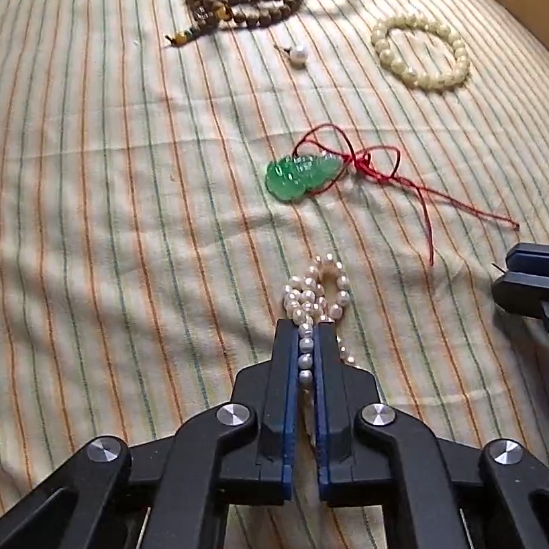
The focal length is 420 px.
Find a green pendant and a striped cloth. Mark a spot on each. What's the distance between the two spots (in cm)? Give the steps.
Green pendant: pixel (294, 175), depth ≈ 15.5 cm
Striped cloth: pixel (26, 242), depth ≈ 12.5 cm
Offset in the image plane ≈ 9.9 cm
Depth offset = 15.5 − 12.5 = 3.0 cm
Straight-line distance = √(offset in the image plane² + depth offset²) = √(9.9² + 3.0²) = 10.3 cm
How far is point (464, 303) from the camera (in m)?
0.145
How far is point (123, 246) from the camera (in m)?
0.132
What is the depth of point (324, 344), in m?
0.108
